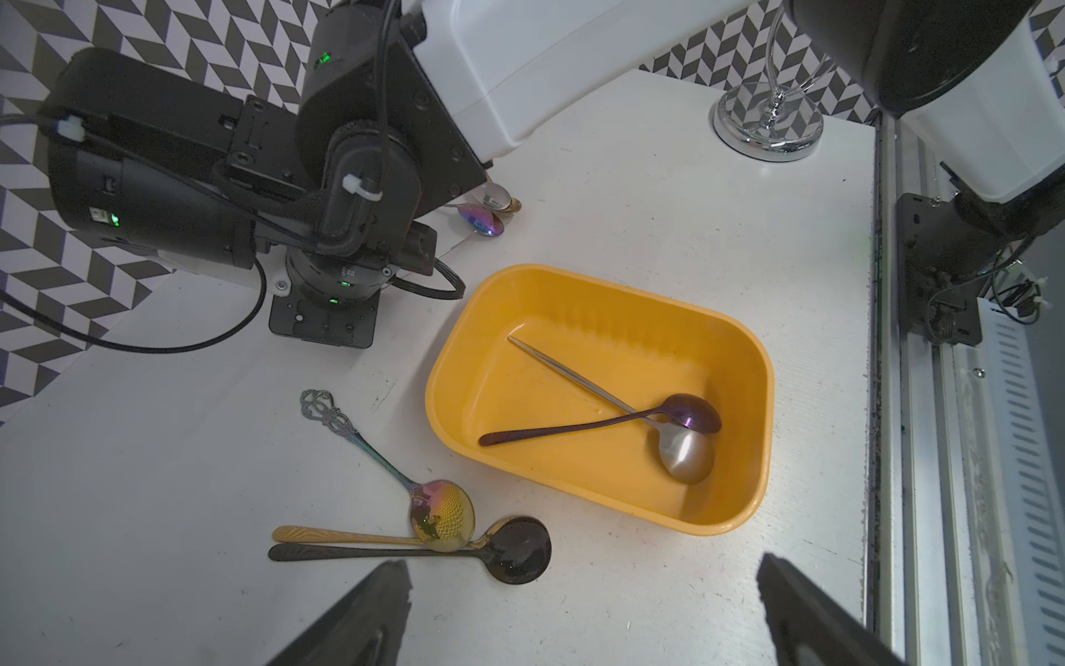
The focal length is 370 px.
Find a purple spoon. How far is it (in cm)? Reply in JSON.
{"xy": [600, 423], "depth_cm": 32.0}
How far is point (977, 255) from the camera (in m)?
0.340
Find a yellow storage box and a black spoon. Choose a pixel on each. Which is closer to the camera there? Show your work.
Yellow storage box: pixel (461, 370), depth ~ 31.0 cm
Black spoon: pixel (520, 556), depth ~ 26.4 cm
Comparison: 26.4 < 31.0
Closer to the camera: black spoon
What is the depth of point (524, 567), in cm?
26.2
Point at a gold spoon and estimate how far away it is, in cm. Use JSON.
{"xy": [345, 536], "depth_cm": 28.3}
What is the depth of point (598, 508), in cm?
29.4
